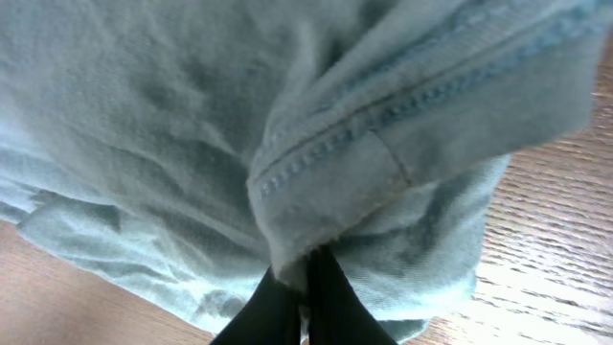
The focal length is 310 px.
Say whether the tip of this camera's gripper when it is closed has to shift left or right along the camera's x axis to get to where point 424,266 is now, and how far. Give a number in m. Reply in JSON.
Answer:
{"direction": "right", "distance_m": 0.044}

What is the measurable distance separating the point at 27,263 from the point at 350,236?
245 mm

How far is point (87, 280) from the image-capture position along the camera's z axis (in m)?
0.206

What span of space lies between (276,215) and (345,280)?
0.035m

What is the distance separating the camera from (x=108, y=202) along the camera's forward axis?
139 mm

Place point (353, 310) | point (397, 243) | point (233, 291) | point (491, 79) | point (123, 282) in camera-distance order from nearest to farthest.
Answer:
point (353, 310), point (491, 79), point (397, 243), point (233, 291), point (123, 282)

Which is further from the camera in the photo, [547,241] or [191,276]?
[191,276]

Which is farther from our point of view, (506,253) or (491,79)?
(506,253)

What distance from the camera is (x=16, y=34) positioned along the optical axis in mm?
133

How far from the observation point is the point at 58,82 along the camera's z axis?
0.431 ft

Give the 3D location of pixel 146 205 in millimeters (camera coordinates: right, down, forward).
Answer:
(-67, 14, 131)

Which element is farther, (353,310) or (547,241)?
(547,241)

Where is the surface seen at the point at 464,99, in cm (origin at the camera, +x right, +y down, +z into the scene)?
(4.9, -2.2, 9.4)

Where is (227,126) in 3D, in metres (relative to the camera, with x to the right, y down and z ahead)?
(-0.029, -0.018, 0.120)

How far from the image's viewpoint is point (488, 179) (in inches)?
4.15

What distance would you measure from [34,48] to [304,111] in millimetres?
124

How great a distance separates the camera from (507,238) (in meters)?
0.114

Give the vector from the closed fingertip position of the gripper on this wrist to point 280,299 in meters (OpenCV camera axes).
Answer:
(-0.005, -0.006, -0.025)

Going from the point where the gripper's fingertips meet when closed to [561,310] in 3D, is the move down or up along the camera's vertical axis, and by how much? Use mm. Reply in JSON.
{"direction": "down", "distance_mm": 18}

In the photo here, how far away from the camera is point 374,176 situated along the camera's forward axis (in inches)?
3.92

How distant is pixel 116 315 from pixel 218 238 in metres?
0.144

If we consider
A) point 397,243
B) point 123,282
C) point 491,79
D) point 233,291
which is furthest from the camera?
point 123,282

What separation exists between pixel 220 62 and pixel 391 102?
0.064m

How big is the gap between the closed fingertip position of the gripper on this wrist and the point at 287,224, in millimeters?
20

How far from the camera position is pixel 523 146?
100 millimetres

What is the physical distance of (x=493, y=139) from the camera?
3.89 inches

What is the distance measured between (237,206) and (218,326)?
0.064 meters
